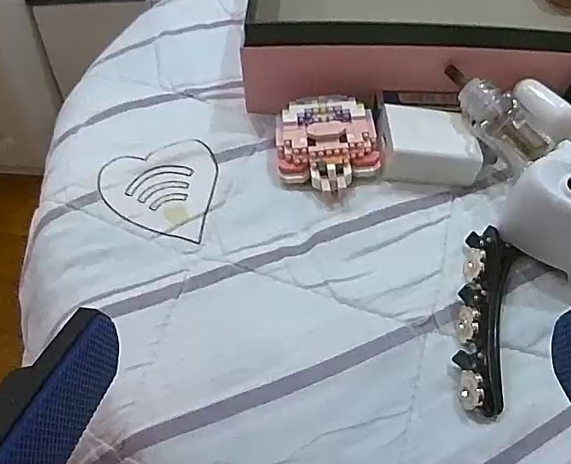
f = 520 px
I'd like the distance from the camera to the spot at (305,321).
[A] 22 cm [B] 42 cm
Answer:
A
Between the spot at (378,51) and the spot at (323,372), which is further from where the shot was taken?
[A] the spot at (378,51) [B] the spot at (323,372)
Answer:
A
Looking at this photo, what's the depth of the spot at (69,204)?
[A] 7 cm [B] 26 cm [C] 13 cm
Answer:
B
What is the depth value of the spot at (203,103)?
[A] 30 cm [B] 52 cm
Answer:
A
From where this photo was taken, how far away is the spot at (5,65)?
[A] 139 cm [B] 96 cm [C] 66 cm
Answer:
B
